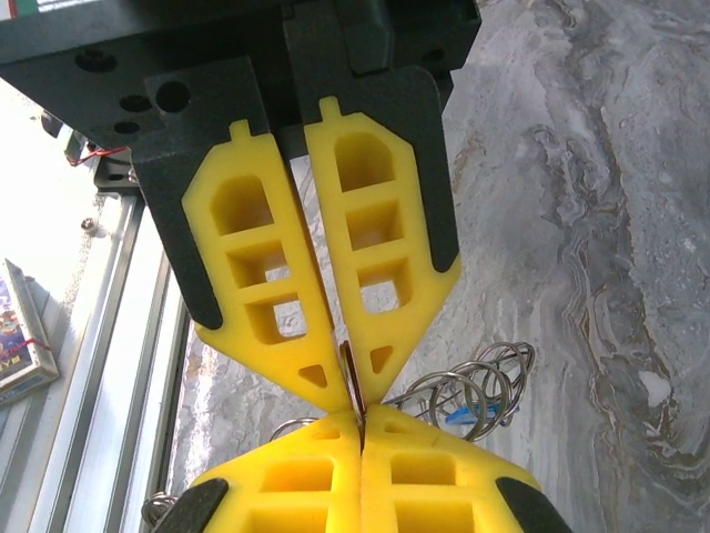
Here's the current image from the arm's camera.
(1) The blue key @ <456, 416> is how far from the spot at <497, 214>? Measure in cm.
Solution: 15.5cm
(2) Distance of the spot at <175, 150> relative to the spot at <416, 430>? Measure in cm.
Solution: 6.7cm
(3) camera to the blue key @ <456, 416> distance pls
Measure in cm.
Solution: 24.9cm
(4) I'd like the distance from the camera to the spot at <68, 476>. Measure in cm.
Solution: 23.6cm
